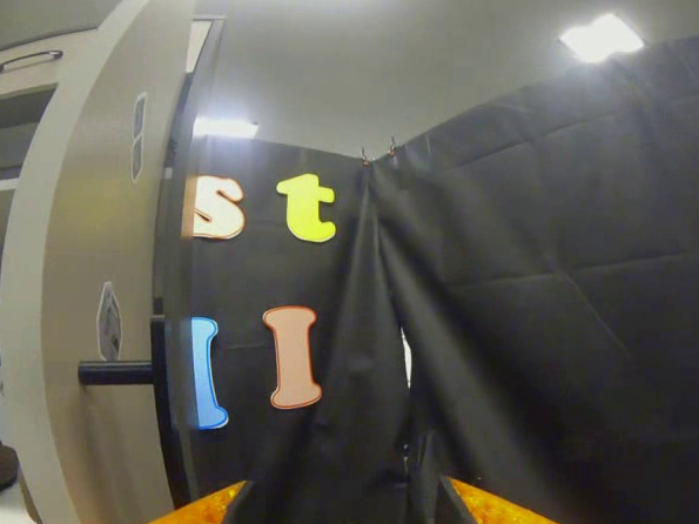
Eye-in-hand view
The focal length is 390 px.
Prompt: Check whether the distance from the camera to the spot at pixel (269,364) is below 2 m.
Response: yep

Prompt: Checking: how far is the spot at pixel (347,491) from my camera right now? Reply in plain English.
Response: Roughly 0.961 m from the viewpoint.

Prompt: Guess how far the spot at pixel (432,222) is from the lens. Reply in plain English.
Response: The spot at pixel (432,222) sits about 1.086 m away.

Prompt: Please give distance of the spot at pixel (566,101) from the spot at pixel (550,402). Reply in plain English.
Response: Straight line: 0.813 m.

Prompt: Depth reading at the spot at pixel (545,207)? Reply in plain English.
Response: Roughly 0.767 m.

Prompt: Tell me the distance from the camera to the spot at pixel (633,362). Reply in plain English.
Response: Depth: 0.523 m.

